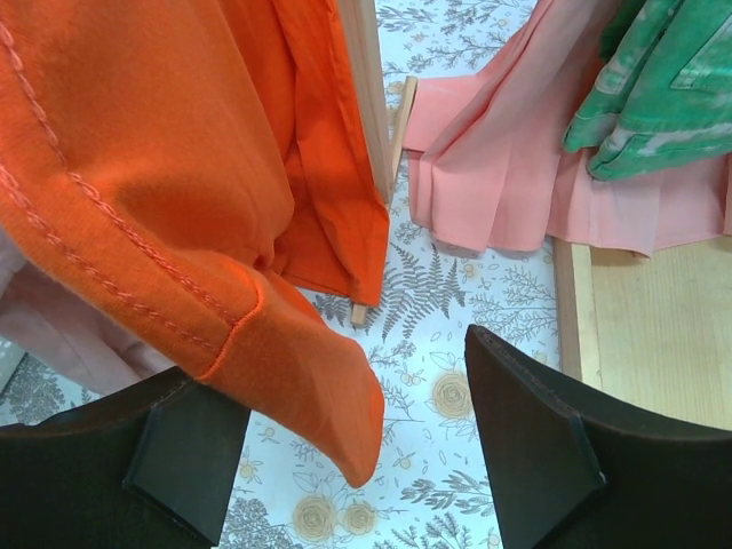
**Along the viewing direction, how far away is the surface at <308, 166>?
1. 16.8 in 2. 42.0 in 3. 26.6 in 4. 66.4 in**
1

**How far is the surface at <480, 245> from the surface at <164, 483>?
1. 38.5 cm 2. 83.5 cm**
1

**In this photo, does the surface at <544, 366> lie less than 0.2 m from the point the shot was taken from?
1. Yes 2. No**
1

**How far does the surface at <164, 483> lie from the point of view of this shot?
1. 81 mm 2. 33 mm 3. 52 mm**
1

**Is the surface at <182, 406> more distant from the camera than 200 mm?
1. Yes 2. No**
2

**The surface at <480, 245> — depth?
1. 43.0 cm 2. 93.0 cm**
1

